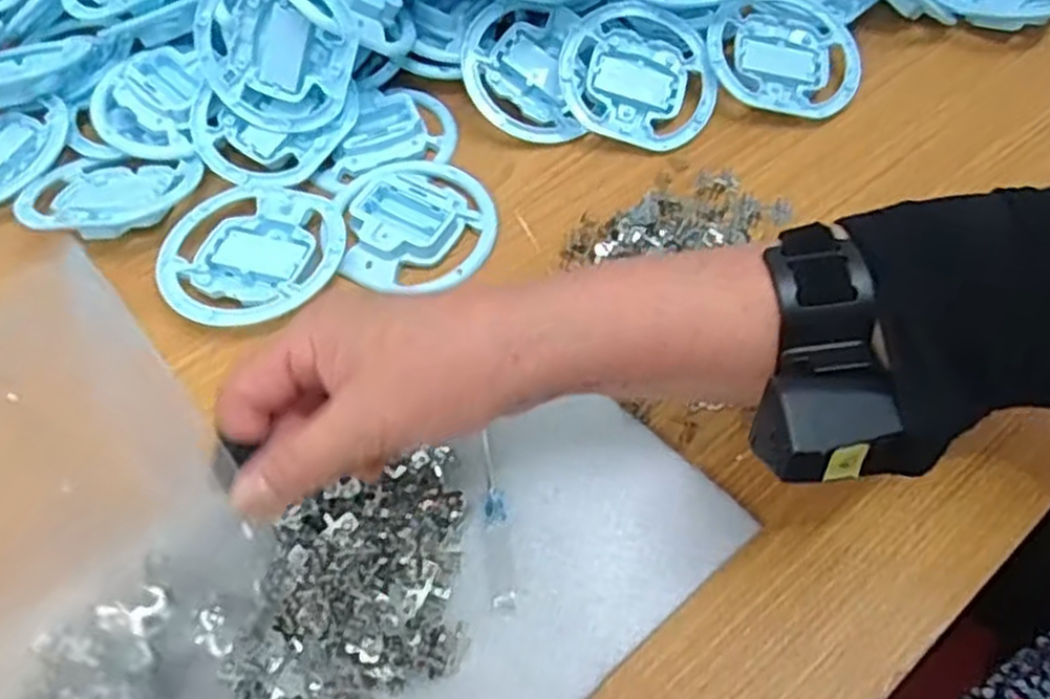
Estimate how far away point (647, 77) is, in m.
0.57
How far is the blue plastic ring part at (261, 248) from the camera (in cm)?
50.4
